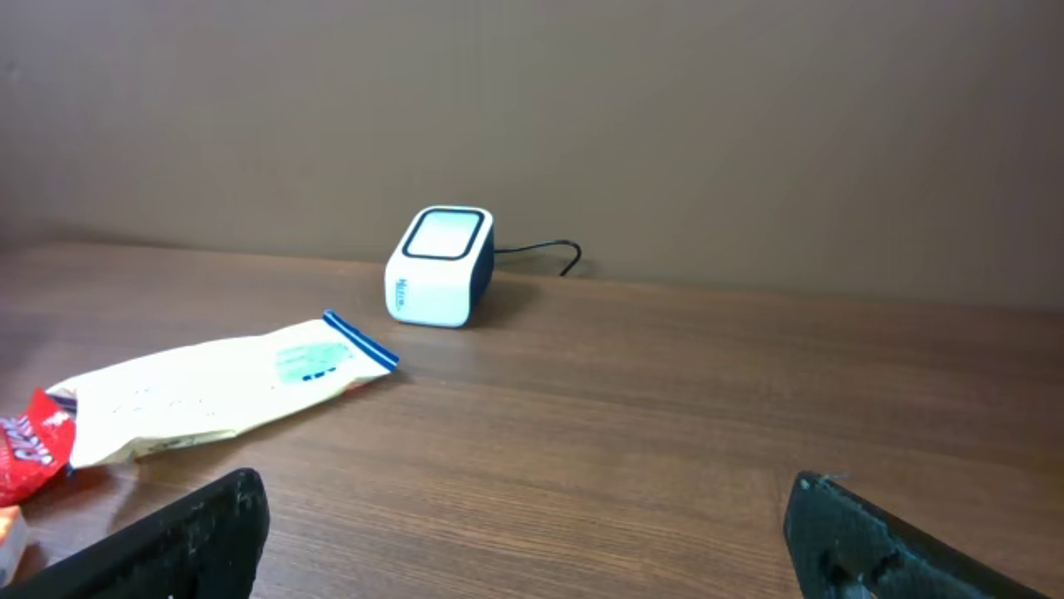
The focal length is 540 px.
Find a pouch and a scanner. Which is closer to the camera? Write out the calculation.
Pouch: at (218, 391), depth ≈ 39.2 cm
Scanner: at (443, 265), depth ≈ 51.7 cm
Compare the depths: 39.2 < 51.7
Closer to the camera: pouch
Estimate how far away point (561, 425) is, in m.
0.39
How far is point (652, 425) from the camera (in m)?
0.39
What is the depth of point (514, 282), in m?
0.62
